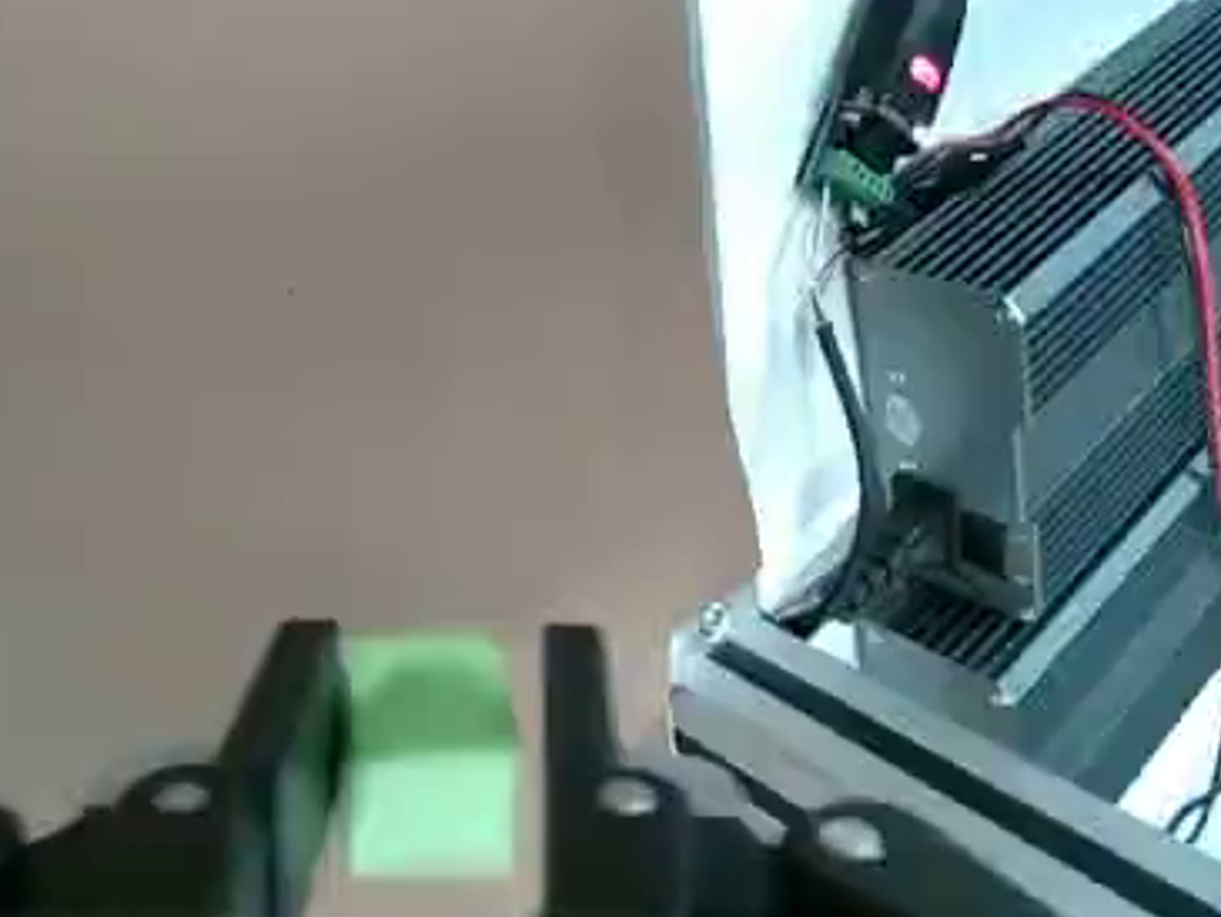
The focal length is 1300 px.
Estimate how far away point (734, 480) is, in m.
0.37
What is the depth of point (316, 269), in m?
0.27
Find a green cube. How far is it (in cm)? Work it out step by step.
Position in the image: (429, 771)
Edge pixels: (431, 634), (431, 881)
Size in the image = 881 - 634 = 247 px
True size ≈ 2.7 cm
Depth = focal length * true size / size in the image = 1300 * 2.7 / 247 = 14.2 cm
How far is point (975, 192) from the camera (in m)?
0.40
